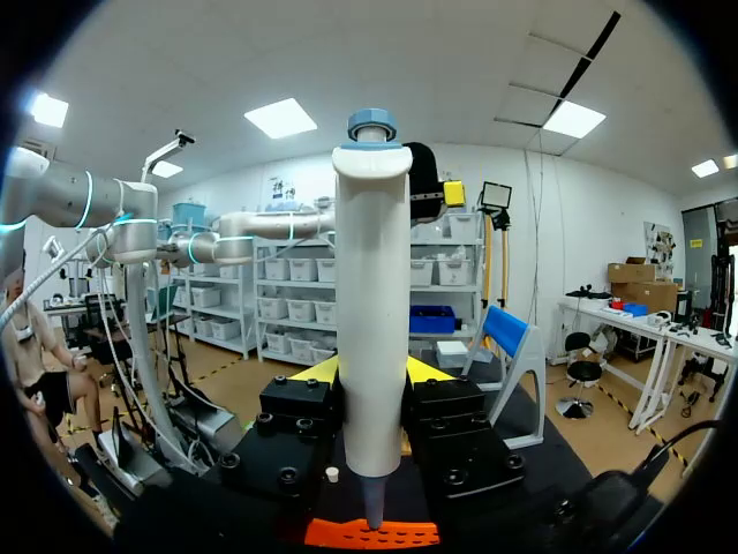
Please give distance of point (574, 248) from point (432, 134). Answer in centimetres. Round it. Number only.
227
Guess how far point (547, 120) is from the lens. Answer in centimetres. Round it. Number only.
166
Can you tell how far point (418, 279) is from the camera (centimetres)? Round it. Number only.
210
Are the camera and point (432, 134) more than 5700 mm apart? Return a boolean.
False
